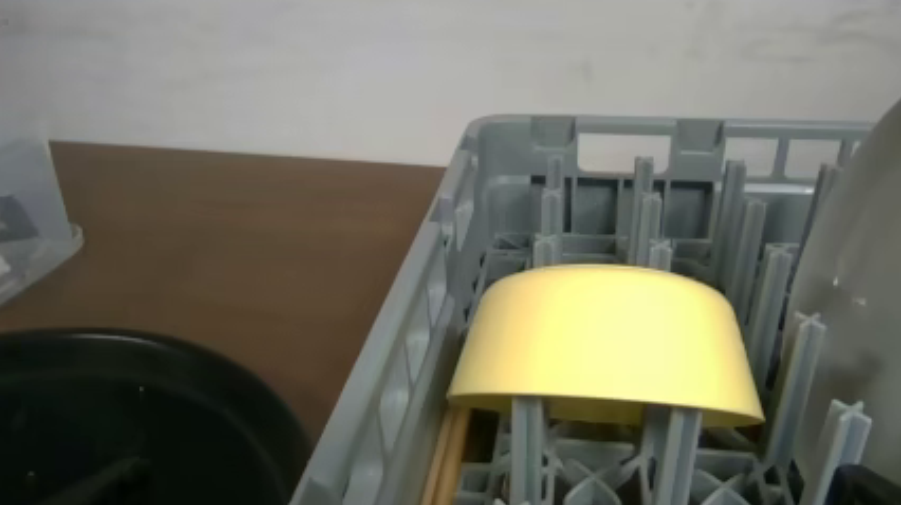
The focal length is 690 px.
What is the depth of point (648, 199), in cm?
43.4
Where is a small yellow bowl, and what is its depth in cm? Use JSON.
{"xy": [605, 339], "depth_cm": 22.6}
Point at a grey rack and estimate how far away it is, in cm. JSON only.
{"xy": [741, 216], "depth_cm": 45.2}
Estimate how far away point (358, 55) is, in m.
0.623
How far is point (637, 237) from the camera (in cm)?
43.5
